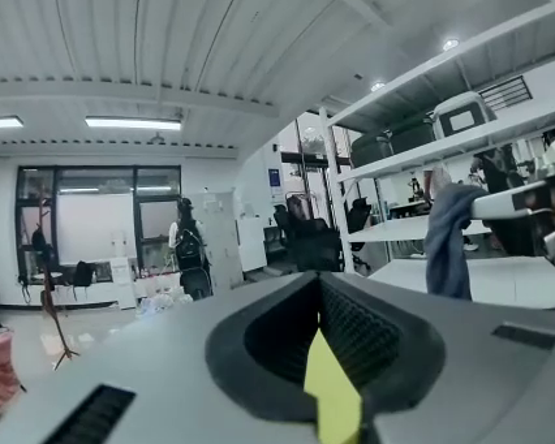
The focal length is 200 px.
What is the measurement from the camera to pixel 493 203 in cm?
14.0

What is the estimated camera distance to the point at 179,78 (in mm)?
1841

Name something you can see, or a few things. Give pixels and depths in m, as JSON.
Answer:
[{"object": "cloth", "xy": [451, 240], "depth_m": 0.187}]

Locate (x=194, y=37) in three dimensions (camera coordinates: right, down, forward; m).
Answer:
(-0.862, -1.642, 1.298)

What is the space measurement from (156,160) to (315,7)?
13.300 feet

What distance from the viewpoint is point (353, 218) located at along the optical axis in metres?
3.026

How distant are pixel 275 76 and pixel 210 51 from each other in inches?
33.53

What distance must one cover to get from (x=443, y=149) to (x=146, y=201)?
15.218ft

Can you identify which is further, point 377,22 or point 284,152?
point 284,152

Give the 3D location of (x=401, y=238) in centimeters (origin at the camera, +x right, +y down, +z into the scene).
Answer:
(68.1, 12.0, 97.6)

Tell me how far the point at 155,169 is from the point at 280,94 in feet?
10.023

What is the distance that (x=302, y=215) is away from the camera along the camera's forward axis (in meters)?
5.310

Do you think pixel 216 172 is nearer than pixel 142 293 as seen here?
No

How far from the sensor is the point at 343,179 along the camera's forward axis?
127.8 centimetres

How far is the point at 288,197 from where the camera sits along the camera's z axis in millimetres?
5237

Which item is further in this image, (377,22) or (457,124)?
(377,22)

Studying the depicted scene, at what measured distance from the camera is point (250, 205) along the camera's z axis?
13.976ft

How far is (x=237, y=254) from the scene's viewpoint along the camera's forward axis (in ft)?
12.979
